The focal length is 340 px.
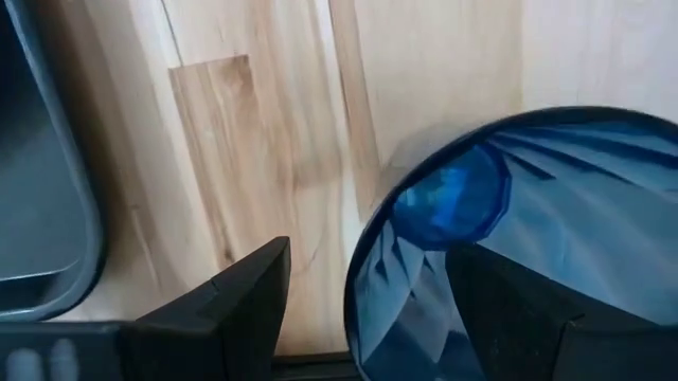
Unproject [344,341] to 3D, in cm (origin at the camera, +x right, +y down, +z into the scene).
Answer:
(0.2, 9.3, 21.4)

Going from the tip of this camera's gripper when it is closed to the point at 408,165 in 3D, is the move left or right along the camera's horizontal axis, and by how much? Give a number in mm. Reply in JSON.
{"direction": "right", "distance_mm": 26}

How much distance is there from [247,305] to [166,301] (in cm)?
17.6

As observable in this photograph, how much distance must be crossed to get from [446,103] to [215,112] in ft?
0.397

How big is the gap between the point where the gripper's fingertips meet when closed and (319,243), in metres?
0.092

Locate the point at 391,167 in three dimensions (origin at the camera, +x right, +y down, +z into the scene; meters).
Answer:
(0.027, -0.014, 0.185)

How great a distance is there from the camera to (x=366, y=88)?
6.91 inches

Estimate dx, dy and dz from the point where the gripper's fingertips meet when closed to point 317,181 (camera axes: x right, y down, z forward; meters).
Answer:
(-0.023, -0.026, 0.079)

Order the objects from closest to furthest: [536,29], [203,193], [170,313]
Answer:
[170,313]
[536,29]
[203,193]

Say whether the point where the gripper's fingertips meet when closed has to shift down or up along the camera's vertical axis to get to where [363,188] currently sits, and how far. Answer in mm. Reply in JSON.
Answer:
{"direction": "up", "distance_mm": 22}

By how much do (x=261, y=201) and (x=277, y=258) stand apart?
112mm

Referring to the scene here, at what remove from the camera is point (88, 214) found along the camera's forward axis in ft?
0.594

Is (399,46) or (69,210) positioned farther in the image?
(69,210)

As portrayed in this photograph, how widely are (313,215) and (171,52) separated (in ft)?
0.370

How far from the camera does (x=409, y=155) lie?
18.3 centimetres

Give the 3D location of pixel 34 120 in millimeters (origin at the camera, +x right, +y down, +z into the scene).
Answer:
(-167, -40, 185)

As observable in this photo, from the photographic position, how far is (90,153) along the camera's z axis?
0.601ft

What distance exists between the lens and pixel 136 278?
0.209 metres

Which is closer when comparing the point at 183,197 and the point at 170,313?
the point at 170,313

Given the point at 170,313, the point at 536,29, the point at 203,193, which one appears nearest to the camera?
the point at 170,313

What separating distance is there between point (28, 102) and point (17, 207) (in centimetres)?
6.3

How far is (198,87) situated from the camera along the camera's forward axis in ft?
0.588

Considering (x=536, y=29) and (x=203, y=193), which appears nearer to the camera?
(x=536, y=29)

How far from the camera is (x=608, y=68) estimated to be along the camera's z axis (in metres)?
0.168

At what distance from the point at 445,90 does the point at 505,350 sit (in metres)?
0.132

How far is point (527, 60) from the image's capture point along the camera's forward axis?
0.553ft

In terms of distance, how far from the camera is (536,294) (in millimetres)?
69
